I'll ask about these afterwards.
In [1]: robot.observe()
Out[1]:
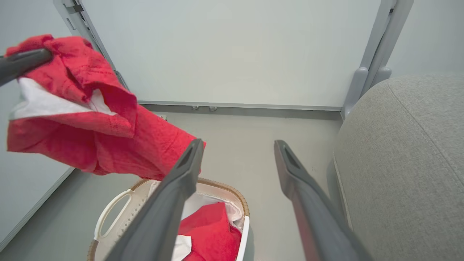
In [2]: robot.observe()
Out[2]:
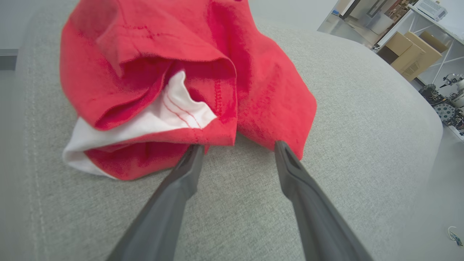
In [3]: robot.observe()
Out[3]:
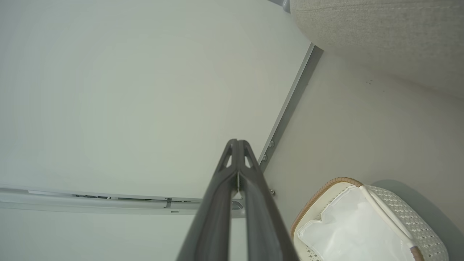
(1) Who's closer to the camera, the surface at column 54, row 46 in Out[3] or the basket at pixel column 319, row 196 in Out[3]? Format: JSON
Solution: {"value": "basket at pixel column 319, row 196 in Out[3]"}
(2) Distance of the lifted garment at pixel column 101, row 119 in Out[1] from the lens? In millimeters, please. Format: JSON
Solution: {"value_mm": 147}
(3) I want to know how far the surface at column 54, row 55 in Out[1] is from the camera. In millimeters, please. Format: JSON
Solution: {"value_mm": 155}
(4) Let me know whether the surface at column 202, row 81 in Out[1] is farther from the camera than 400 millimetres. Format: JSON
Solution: {"value": true}
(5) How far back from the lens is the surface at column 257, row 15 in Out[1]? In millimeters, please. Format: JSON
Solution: {"value_mm": 530}
